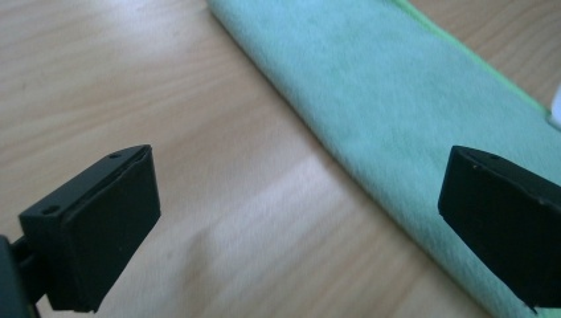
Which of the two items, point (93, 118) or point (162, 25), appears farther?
point (162, 25)

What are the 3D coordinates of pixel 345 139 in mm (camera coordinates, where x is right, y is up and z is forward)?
(34, 10, 151)

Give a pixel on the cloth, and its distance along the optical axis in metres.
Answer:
(409, 98), 0.170 metres

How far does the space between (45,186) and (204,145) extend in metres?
0.08

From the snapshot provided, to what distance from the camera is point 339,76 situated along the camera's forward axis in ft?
0.57

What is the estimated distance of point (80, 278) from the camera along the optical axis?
5.7 cm

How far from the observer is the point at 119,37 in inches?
7.29

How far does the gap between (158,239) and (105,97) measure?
3.57 inches

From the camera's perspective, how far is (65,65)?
0.17m

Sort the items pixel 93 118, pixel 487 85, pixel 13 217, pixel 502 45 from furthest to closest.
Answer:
pixel 502 45 → pixel 487 85 → pixel 93 118 → pixel 13 217

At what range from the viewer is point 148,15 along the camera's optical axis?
0.20 meters

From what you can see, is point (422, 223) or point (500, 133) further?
point (500, 133)

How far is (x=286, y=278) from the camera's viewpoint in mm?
122

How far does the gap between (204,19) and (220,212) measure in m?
0.14

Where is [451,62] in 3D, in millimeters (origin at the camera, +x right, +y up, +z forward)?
(114, 64, 190)

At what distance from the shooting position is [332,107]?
0.16 metres

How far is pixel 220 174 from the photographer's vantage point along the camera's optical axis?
14.3 cm
